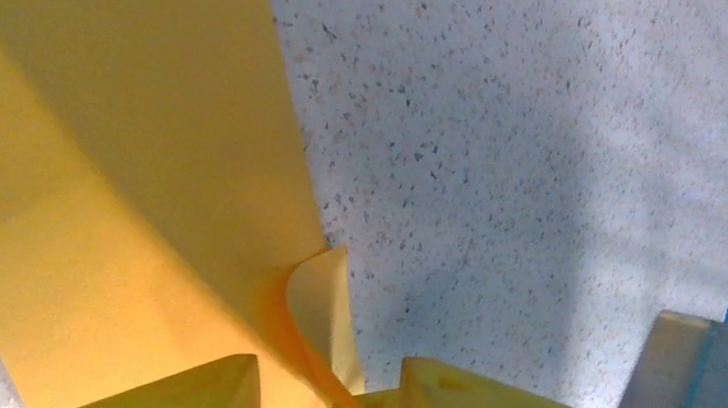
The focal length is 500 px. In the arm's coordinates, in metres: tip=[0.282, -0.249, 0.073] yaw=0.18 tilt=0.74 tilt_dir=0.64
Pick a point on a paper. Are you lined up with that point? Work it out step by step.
Paper: pixel (113, 182)
Where the gripper would land if lowered vertically: (191, 292)
Error right in the picture ≈ -0.019 m
Error up in the picture ≈ 0.033 m
Picture right, in the arm's axes = (cos(yaw), sin(yaw)) = (cos(0.18), sin(0.18)) = (0.984, 0.179)
Picture up, in the arm's axes = (-sin(yaw), cos(yaw)) = (-0.179, 0.984)
Move = error right × picture right + error up × picture up = -0.019 × (0.984, 0.179) + 0.033 × (-0.179, 0.984) = (-0.025, 0.029) m
New position = tip + move = (0.282, -0.249) + (-0.025, 0.029) = (0.257, -0.220) m
Length of the move = √((-0.025)² + 0.029²) = 0.038 m
Lined up (within 0.02 m)? 0.038 ≥ 0.02, so no
